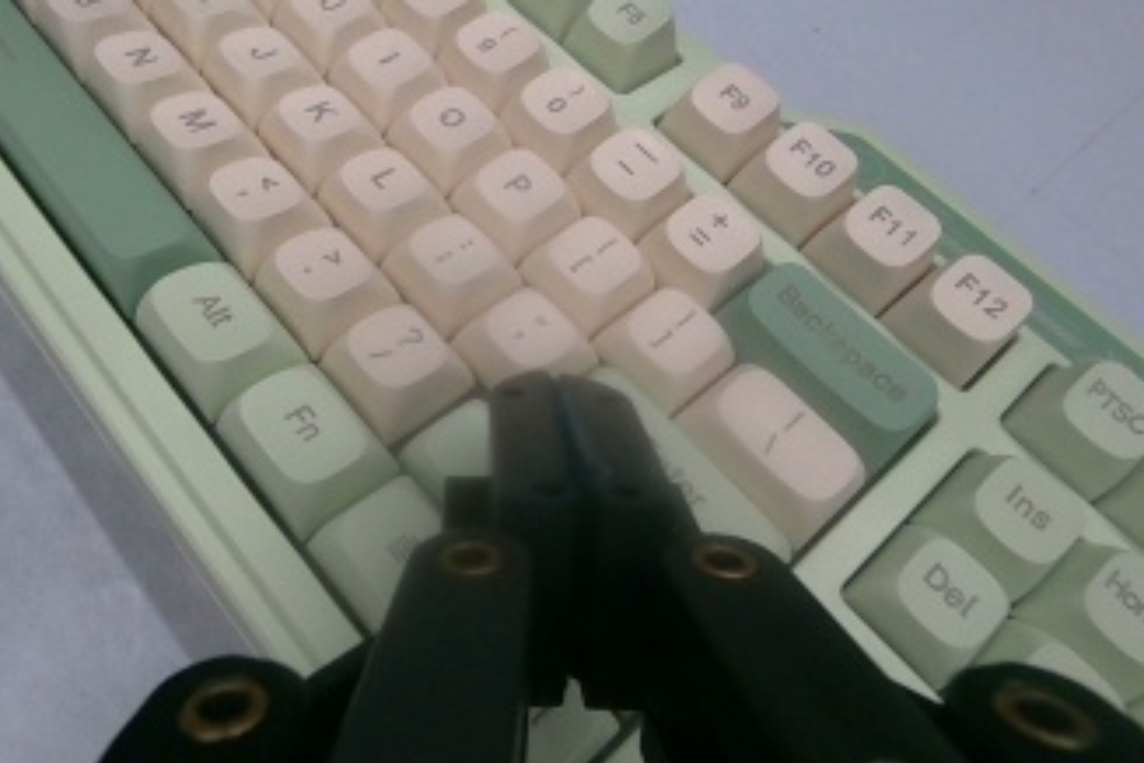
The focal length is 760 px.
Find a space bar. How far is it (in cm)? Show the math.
Position in the image: (131, 236)
Opposite edges: (12, 165), (90, 101)
Apparent size = √((90 − 12)² + (165 − 101)²) = 101 px
Physical size ≈ 1.7 cm
Distance from the camera = focal length × physical size ÷ apparent size = 760 × 1.7 ÷ 101 = 12.8 cm
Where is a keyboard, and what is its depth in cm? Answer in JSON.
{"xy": [323, 208], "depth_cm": 13.1}
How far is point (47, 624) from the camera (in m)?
0.115
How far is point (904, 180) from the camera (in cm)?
15.0
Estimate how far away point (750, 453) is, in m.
0.115
